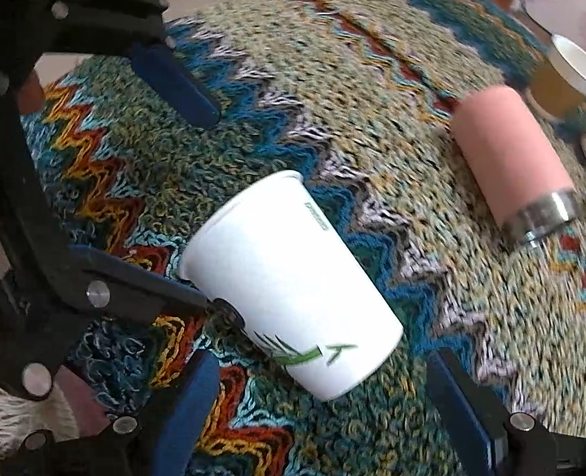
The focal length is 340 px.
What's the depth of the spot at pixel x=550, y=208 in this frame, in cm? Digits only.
16.3
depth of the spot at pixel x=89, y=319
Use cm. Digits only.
7.5
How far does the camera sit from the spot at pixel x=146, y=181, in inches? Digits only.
8.3
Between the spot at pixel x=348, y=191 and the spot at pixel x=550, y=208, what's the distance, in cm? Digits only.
12.9
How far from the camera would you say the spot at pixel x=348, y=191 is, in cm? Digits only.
21.8
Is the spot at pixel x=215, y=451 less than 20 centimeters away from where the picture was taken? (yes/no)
yes
